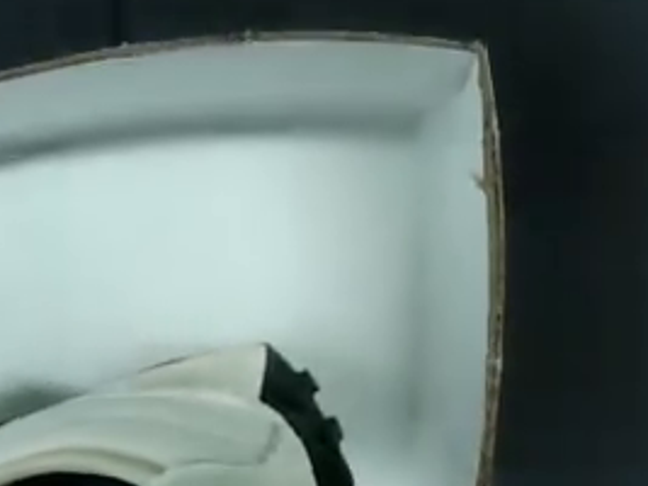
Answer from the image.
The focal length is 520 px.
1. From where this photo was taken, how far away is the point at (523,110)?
Measured from the camera, the point at (523,110) is 28.4 cm away.
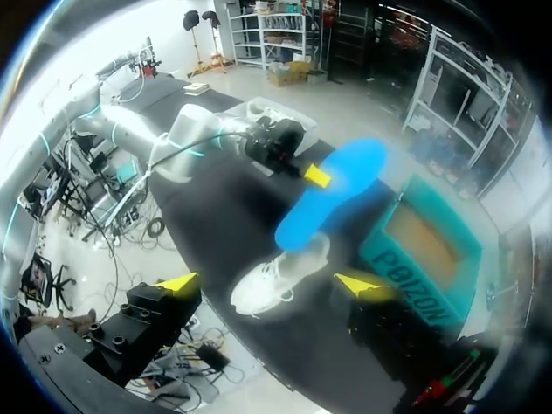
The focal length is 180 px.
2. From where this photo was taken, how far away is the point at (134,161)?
Measured from the camera, the point at (134,161) is 174.4 cm away.
